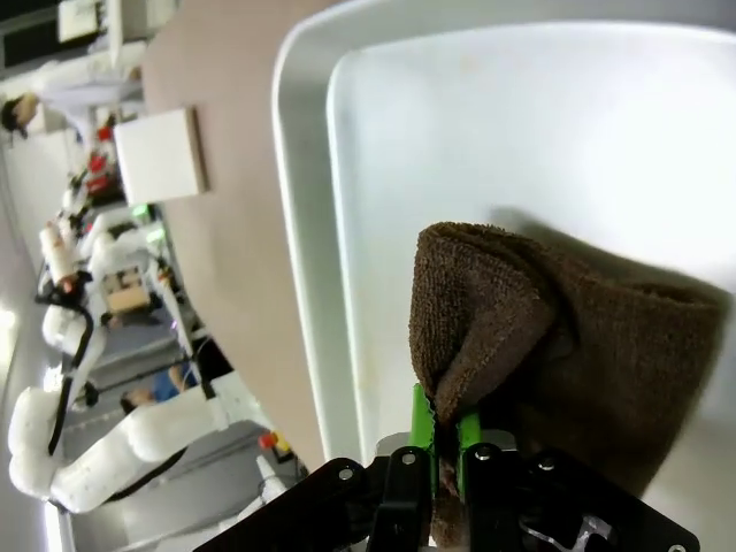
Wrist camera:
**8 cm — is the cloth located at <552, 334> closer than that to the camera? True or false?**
false

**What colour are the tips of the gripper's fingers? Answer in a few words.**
Bright green

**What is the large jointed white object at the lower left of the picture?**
It is a robot arm.

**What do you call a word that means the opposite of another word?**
A word that means the opposite of another is called an antonym.

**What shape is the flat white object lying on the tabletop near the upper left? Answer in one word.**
Square

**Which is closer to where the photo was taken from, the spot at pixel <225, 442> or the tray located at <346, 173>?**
the tray located at <346, 173>

